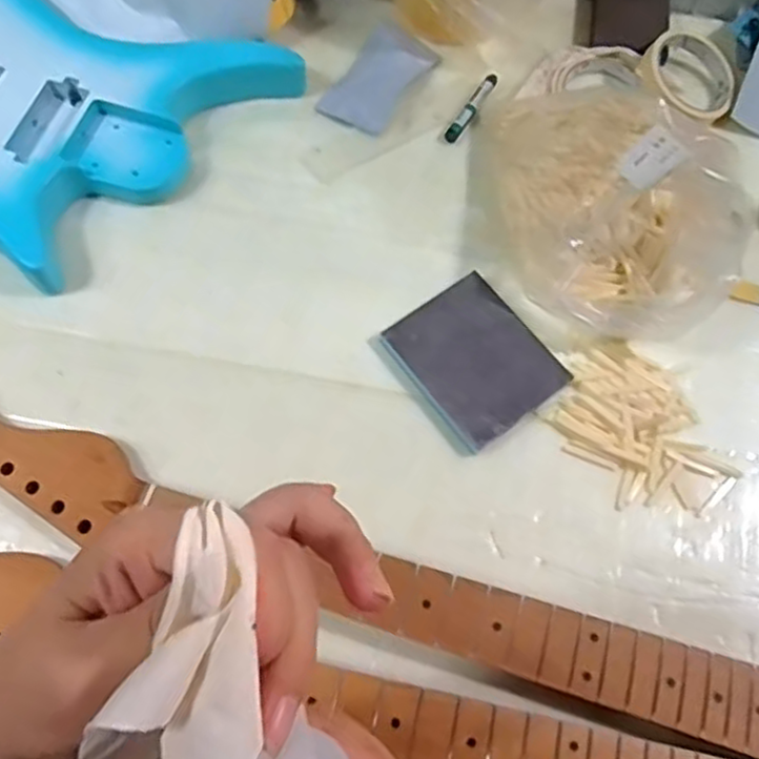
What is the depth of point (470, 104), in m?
0.666
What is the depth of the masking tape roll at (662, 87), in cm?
68.2
